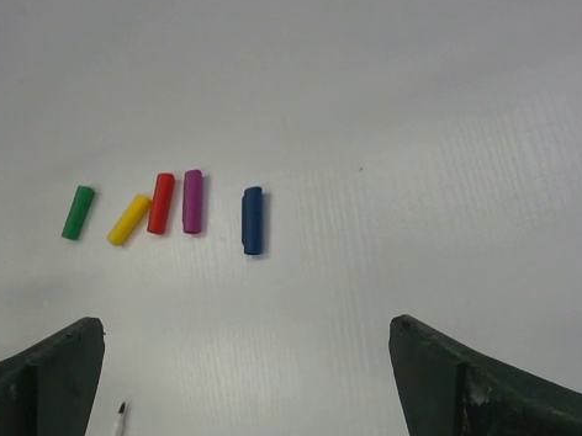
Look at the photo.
**Question:** The purple cap near (x=192, y=181) must be brought in line with the gripper. Does it move left or right in the image?
**Answer:** right

**Question:** Does pushing the gripper 20 centimetres ahead make its fingertips overshoot the purple cap near (x=192, y=181)? (yes/no)
**Answer:** yes

